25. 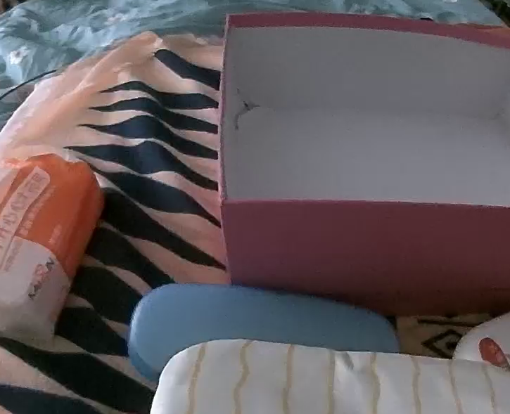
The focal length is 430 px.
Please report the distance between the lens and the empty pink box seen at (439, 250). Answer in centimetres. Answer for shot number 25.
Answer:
21.6
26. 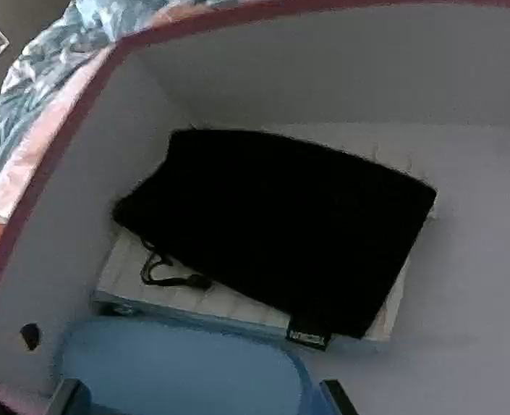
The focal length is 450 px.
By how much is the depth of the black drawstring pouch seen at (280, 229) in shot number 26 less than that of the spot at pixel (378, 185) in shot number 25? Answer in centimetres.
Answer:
10.0
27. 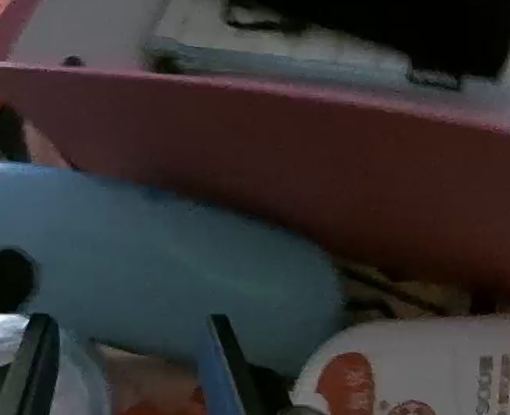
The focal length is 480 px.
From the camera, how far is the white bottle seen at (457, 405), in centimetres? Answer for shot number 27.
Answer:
12.7
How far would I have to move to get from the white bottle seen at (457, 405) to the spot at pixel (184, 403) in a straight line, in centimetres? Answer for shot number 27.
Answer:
9.1
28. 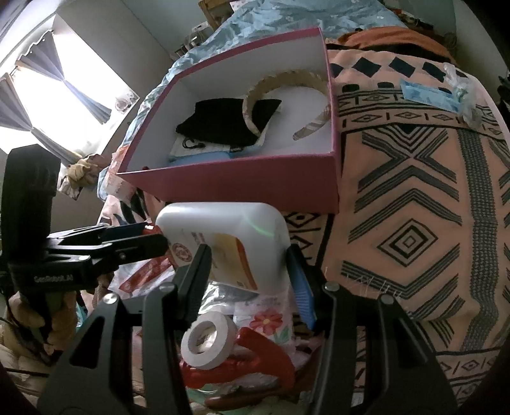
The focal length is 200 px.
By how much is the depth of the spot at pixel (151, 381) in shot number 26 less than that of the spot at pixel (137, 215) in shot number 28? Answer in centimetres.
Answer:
12.8
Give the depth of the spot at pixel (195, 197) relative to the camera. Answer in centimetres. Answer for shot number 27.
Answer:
18.9
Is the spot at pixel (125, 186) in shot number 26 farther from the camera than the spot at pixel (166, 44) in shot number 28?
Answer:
no
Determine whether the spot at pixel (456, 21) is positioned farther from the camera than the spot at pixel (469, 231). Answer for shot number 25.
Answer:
yes
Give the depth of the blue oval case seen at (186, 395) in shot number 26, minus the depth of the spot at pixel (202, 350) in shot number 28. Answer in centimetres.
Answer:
5.9
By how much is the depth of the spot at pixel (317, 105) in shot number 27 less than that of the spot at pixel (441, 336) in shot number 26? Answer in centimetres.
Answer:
9.5
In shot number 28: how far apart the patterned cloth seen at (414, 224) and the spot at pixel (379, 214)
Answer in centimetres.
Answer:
4.3
